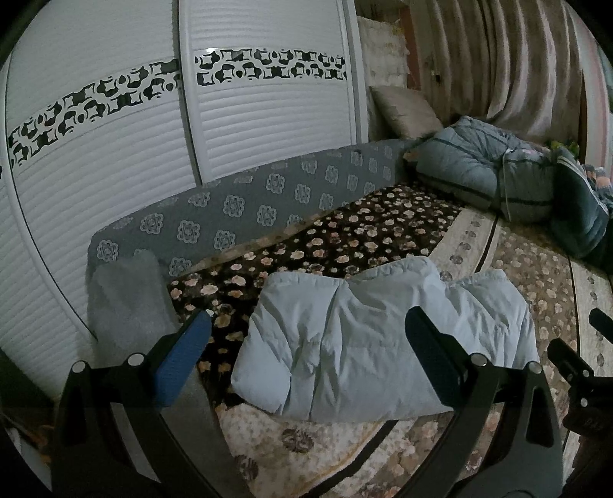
Operator: If I'm looking through this camera, how far away is the spot at [437, 246] (cm)? Return JSON.
Robot: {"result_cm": 74.7}
Operator: What's the extra depth of the spot at [151, 146] beyond the spot at [399, 281] (cm)? Return JSON.
Robot: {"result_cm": 38.4}
Operator: The spot at [310, 448] or the spot at [505, 221], which one's closer? Return JSON.
Robot: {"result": "spot at [310, 448]"}
Operator: Is the spot at [266, 145] less than 40 centimeters out from the lens? Return JSON.
Robot: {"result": false}
